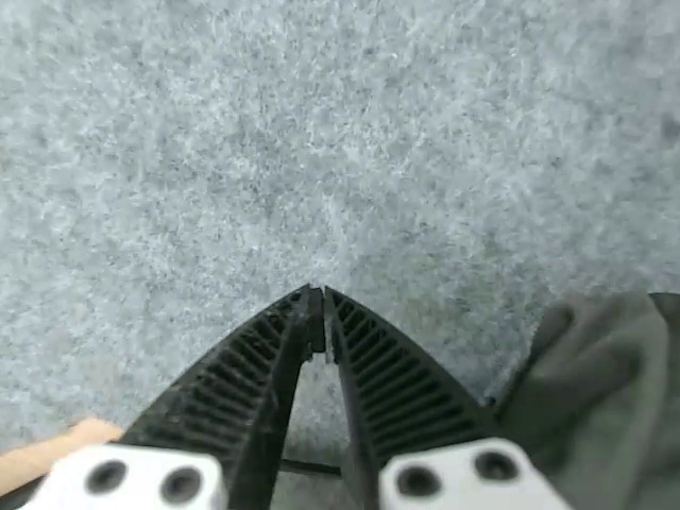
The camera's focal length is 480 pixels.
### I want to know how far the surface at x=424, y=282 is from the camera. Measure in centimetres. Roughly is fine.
15 centimetres

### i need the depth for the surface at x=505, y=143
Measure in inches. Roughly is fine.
5 inches

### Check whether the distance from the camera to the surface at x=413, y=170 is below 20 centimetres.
Yes

